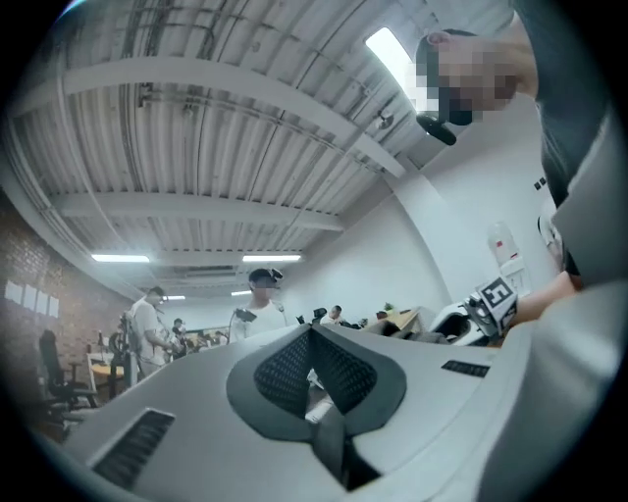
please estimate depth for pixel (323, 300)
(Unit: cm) Approx. 373 centimetres
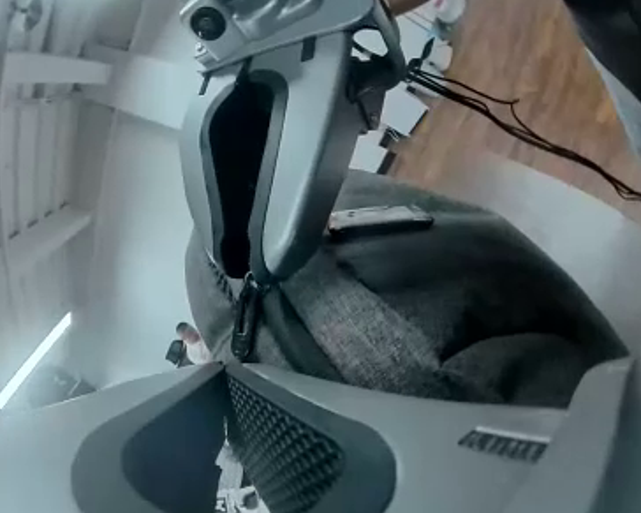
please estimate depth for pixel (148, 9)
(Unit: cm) Approx. 141 centimetres
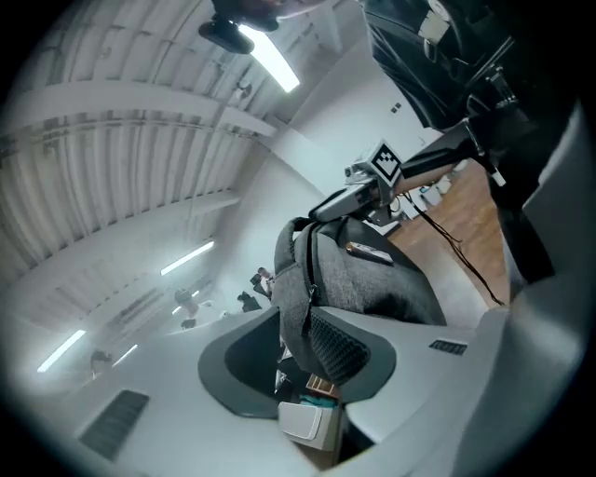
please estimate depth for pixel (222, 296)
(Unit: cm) Approx. 493 centimetres
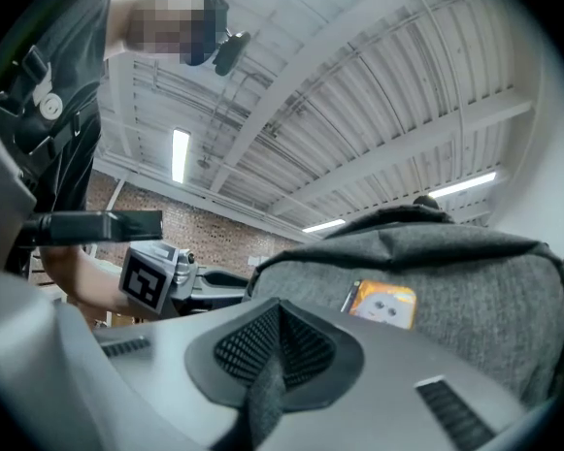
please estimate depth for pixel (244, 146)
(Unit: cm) Approx. 174 centimetres
